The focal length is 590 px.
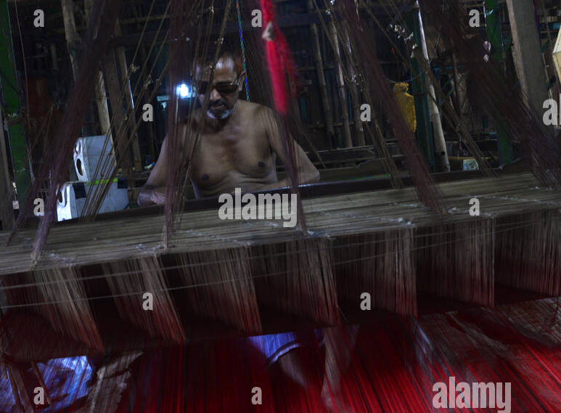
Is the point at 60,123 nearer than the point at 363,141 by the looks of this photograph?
Yes

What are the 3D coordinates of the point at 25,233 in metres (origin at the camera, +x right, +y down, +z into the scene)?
(-0.92, 0.10, 2.09)

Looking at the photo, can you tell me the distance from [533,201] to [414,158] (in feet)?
1.22

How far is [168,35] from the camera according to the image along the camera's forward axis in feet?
5.84

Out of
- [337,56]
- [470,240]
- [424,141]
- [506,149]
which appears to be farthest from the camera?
[424,141]

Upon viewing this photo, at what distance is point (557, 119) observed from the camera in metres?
3.60

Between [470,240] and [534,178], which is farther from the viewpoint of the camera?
[534,178]

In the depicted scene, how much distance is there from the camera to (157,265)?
1.60 m

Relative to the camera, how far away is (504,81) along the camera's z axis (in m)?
2.11

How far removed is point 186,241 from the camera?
64.6 inches

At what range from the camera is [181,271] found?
1896mm

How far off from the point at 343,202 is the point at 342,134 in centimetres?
1131

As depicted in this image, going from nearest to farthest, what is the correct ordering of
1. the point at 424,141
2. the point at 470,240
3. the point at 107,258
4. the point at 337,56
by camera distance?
the point at 107,258 < the point at 470,240 < the point at 337,56 < the point at 424,141

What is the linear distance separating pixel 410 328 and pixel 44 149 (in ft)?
4.85

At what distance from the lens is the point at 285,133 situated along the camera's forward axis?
1741 millimetres

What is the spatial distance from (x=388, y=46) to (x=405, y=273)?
1183 cm

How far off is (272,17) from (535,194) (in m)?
1.00

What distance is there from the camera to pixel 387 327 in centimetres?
196

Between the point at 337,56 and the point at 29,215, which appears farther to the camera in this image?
the point at 337,56

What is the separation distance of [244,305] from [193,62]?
78 centimetres

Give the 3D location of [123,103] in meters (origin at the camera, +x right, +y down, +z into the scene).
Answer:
(-0.60, -0.39, 2.27)

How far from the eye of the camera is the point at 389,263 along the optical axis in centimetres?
176

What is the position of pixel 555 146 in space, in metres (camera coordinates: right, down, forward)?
(0.91, -0.19, 2.02)
